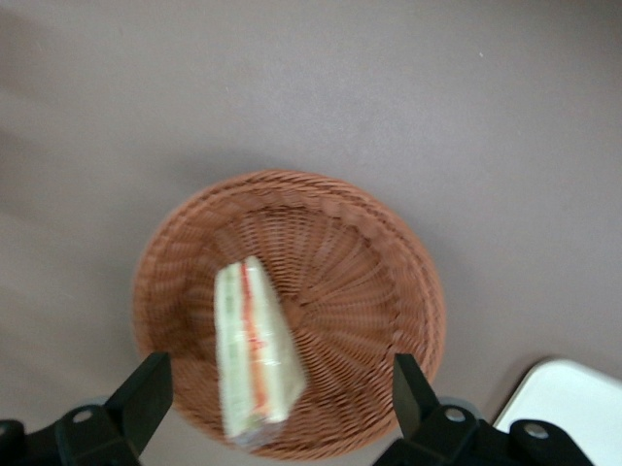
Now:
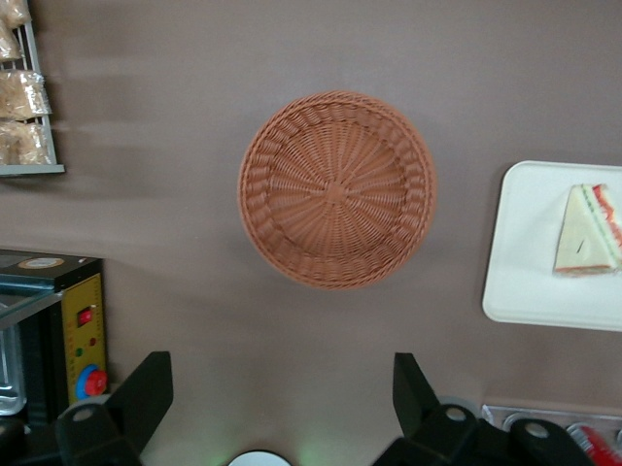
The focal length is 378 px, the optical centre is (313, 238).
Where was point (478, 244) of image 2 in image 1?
hidden
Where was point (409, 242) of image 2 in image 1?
[369, 427]
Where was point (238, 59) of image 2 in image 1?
[209, 63]
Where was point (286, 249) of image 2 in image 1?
[191, 365]
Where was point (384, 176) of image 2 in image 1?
[367, 314]
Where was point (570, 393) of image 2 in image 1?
out of view
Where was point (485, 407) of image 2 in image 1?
out of view
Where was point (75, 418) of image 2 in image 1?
on the gripper
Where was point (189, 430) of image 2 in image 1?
out of view
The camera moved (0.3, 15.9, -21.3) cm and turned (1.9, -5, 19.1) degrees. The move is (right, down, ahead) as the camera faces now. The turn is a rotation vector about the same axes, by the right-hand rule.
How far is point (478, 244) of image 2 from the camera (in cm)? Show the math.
Same point in image 1: hidden, so can't triangulate
Depth by eye ≈ 61.4 cm
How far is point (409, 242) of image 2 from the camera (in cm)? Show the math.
Same point in image 1: (369, 427)
Lens distortion: small
With the camera's turn undone = (369, 427) rotated by (-1.9, 5, -19.1) degrees = (468, 412)
Disparity in y = 412 - 242 = 170 px
Pixels from centre = 412 - 238 = 174 px
Depth = (focal length * move down - pixels from centre * move ahead) / disparity = (378 * 15.9 - 174 * (-21.3)) / 170 = (6010.2 - (-3706.2)) / 170 = 9716.4 / 170 = 57.2 cm
